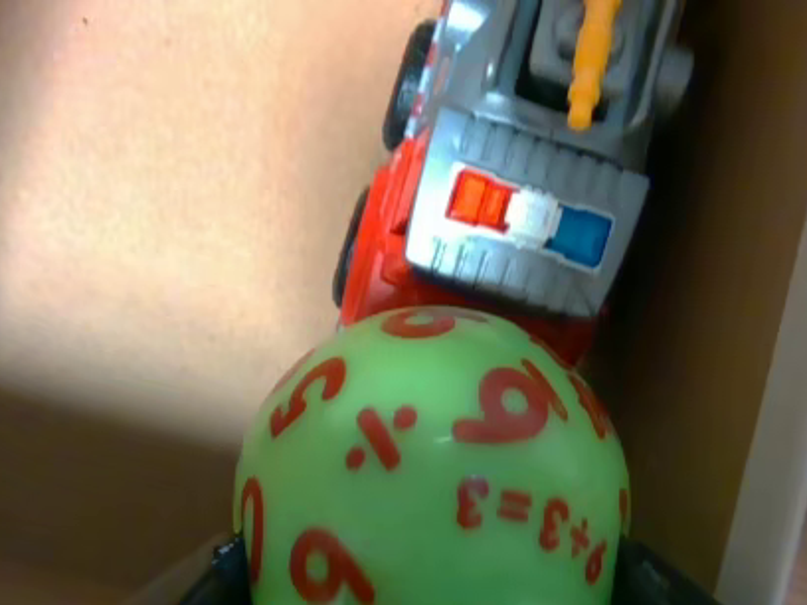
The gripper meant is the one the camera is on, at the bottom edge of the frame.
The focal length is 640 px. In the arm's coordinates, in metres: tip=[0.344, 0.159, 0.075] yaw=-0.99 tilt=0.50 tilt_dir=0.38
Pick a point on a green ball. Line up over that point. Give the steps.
Green ball: at (430, 481)
Going straight down, the gripper lands at: (426, 588)
Gap right in the image: about -0.001 m
Gap up in the image: about 0.019 m
Image right, in the arm's axes = (cos(yaw), sin(yaw)) = (cos(-0.99), sin(-0.99)) = (0.549, -0.836)
Image up, in the arm's axes = (-sin(yaw), cos(yaw)) = (0.836, 0.549)
Move = gap right * image right + gap up * image up = -0.001 * (0.549, -0.836) + 0.019 * (0.836, 0.549) = (0.015, 0.011) m
Target = tip + move = (0.344, 0.159) + (0.015, 0.011) = (0.359, 0.170) m
Distance to move = sqrt(0.015^2 + 0.011^2) = 0.019 m
Lined up already (within 0.02 m)? 0.019 < 0.02, so yes
